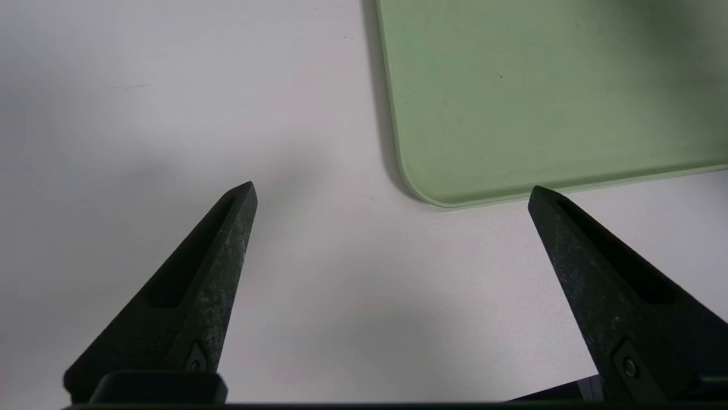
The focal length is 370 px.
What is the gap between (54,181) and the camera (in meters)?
0.20

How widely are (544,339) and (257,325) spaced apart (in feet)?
0.66

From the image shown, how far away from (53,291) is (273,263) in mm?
117

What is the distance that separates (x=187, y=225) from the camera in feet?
0.69

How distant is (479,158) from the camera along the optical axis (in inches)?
9.99

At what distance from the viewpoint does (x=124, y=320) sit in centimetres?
7.0

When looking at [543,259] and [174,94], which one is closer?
[174,94]

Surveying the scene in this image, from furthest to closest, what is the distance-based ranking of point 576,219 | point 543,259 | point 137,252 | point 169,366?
point 543,259
point 137,252
point 576,219
point 169,366

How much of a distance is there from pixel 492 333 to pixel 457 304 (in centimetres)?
3.4

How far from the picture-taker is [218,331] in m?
0.09

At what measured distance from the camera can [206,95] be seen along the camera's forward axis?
0.710ft

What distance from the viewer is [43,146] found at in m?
0.20

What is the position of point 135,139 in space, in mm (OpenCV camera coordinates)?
(-130, -38, 207)

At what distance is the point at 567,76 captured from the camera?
273 mm

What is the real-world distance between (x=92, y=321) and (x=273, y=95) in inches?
6.44

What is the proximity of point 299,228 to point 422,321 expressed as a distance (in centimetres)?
10.2

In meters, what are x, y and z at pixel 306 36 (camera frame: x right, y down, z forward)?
(-0.036, -0.108, 0.230)

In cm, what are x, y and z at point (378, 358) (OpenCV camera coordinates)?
(1.0, 9.7, 23.5)

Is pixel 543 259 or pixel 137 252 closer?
pixel 137 252

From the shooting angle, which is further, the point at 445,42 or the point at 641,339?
the point at 445,42

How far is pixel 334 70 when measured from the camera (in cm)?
23.4

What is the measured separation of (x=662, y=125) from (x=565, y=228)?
0.28m

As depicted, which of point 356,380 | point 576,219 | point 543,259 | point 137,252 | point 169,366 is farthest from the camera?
point 543,259
